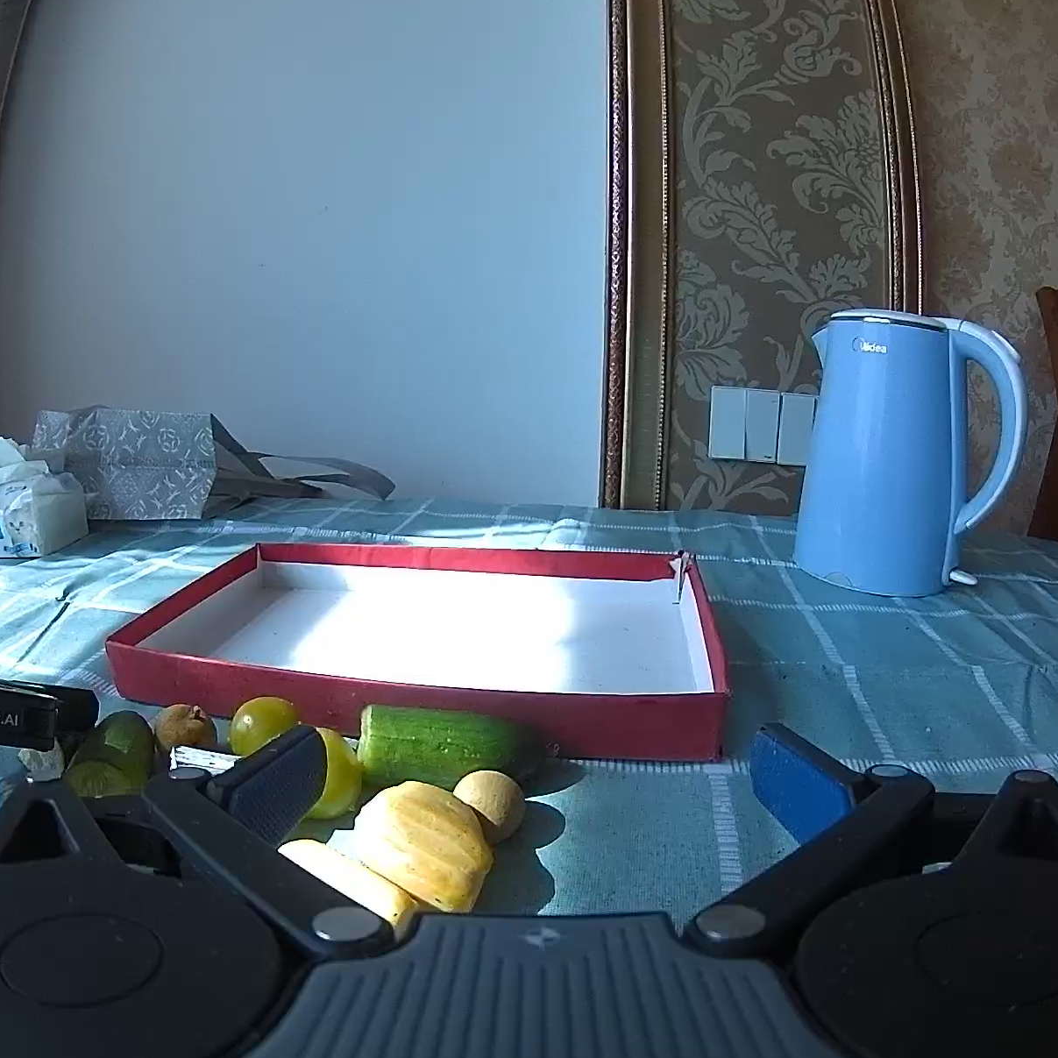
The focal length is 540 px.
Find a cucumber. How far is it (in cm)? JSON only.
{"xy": [442, 745], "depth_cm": 20.6}
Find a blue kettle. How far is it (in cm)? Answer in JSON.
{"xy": [889, 464], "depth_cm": 36.8}
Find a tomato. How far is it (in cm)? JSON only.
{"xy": [264, 723], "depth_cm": 19.8}
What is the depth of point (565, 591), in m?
0.381
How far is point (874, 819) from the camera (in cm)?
7.1
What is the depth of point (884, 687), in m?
0.275
